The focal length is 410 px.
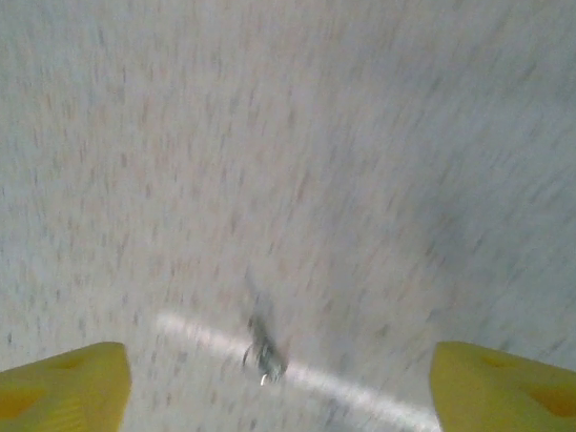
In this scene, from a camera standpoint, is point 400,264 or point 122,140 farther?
point 122,140

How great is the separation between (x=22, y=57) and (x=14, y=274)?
0.137 m

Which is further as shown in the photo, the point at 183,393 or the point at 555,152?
the point at 183,393

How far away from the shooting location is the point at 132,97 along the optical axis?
0.223 meters

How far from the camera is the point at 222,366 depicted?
0.203 meters

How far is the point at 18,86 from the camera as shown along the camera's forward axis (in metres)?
0.250

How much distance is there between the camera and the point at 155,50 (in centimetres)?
21.8

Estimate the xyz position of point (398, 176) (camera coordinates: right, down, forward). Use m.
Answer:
(0.048, -0.017, 0.179)

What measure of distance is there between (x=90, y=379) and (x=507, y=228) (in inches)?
6.12

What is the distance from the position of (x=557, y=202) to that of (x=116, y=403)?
0.165 meters

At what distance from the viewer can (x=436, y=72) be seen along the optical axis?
17.5cm

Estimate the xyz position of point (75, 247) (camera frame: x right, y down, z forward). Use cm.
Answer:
(-12.3, 1.8, 23.3)

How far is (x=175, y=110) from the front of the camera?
0.702 feet

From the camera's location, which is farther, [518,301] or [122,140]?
[122,140]

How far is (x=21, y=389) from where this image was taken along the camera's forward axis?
71 mm

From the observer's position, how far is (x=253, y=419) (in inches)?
7.79

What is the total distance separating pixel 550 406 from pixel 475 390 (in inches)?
0.50
